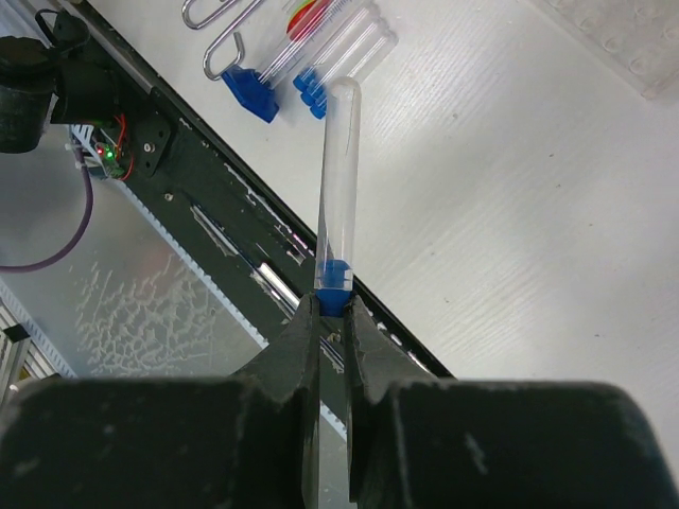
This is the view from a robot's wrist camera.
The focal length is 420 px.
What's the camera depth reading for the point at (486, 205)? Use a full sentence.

From the viewpoint of this photo, the point at (486, 205) is 30.0 cm away.

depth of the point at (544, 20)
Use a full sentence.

The point at (544, 20) is at a depth of 25.6 cm.

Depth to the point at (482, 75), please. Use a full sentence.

As far as I can tell, the point at (482, 75) is 28.0 cm from the camera.

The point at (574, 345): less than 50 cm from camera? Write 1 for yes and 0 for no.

1

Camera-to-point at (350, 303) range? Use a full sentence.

The point at (350, 303) appears at a camera distance of 13.0 cm.

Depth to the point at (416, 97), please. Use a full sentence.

The point at (416, 97) is at a depth of 30.3 cm.

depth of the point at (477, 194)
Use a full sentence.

Relative to the camera, the point at (477, 194) sits at a depth of 30.1 cm.

